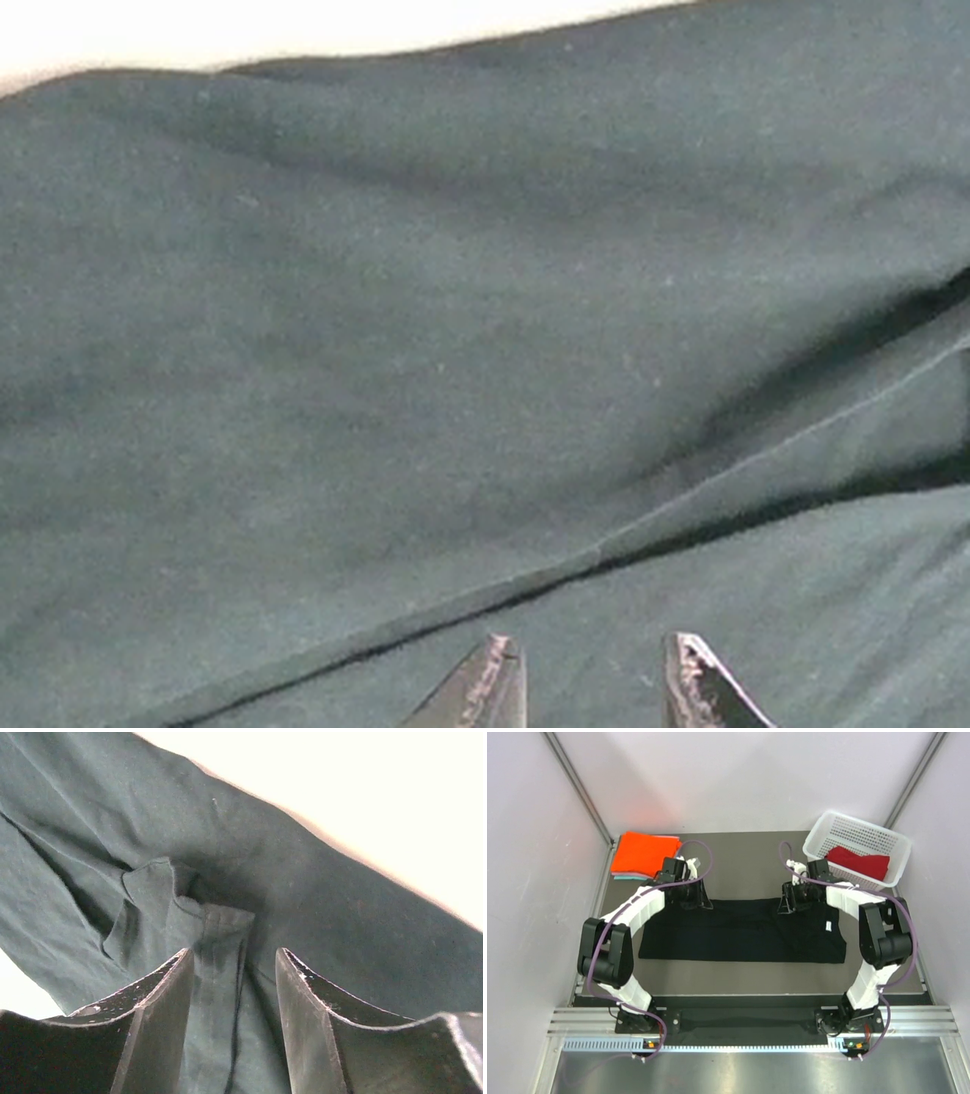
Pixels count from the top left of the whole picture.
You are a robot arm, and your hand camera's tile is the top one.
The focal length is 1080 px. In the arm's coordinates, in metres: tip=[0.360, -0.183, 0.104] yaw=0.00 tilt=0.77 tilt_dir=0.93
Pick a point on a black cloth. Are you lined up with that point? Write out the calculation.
Black cloth: at (375, 386)
Spot straight below the gripper: (392, 523)
Error right in the picture ~ -0.002 m
Error up in the picture ~ 0.028 m
Picture right, in the arm's axes = (cos(yaw), sin(yaw)) = (cos(0.00), sin(0.00)) = (1.000, 0.000)
Picture up, in the arm's axes = (-sin(yaw), cos(yaw)) = (0.000, 1.000)
Move = error right * picture right + error up * picture up = -0.002 * (1.000, 0.000) + 0.028 * (0.000, 1.000) = (-0.002, 0.028) m
New position = tip + move = (0.360, -0.183) + (-0.002, 0.028) = (0.358, -0.155) m
Length of the move = sqrt((-0.002)**2 + 0.028**2) = 0.028 m
Lined up (within 0.02 m)? 0.028 >= 0.02, so no
